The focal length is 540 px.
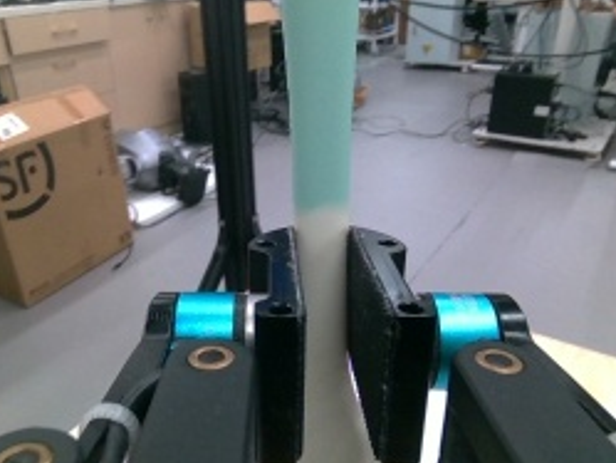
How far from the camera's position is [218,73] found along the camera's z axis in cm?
122.7

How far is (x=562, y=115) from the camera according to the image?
306.7 centimetres

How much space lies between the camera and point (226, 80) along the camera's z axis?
48.46 inches

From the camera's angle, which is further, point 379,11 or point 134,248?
point 379,11

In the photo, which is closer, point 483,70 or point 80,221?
point 80,221

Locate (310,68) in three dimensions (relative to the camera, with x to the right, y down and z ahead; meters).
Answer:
(0.000, -0.028, 0.093)

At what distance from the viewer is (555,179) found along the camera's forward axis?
2691mm

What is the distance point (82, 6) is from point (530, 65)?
7.770 ft

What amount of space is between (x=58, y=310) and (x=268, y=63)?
235.3cm

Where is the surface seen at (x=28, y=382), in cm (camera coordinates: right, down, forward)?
(-75.3, 40.6, 137.7)

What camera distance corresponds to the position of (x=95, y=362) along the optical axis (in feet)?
4.781

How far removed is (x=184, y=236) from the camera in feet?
7.141

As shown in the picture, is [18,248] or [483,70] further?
[483,70]

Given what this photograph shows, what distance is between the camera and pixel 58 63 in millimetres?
2612

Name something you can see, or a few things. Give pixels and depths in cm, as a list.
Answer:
- teal handle (317, 75): 9.3 cm

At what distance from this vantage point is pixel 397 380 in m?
0.077

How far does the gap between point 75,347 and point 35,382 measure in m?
0.162

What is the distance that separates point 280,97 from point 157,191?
1.472 metres
